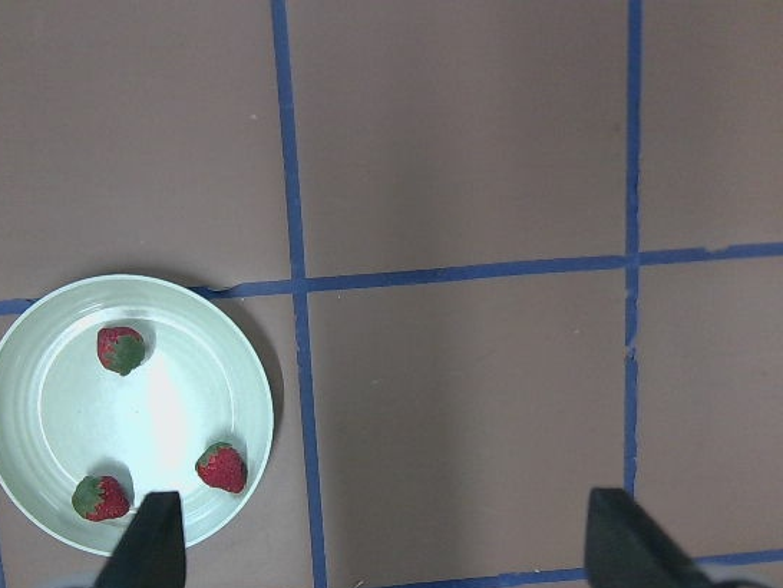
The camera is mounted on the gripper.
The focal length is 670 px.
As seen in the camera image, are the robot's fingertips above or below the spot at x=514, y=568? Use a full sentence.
In the camera image, the robot's fingertips are above the spot at x=514, y=568.
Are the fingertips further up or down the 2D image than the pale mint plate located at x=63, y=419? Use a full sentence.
In the 2D image, the fingertips appear further down.
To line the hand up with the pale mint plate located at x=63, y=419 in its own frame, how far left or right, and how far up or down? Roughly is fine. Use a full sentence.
It's 21 cm to the left and 8 cm down in the gripper's frame.
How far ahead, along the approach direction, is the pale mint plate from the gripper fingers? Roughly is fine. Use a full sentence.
The remaining forward travel before the fingers are even with the pale mint plate is 30 cm.
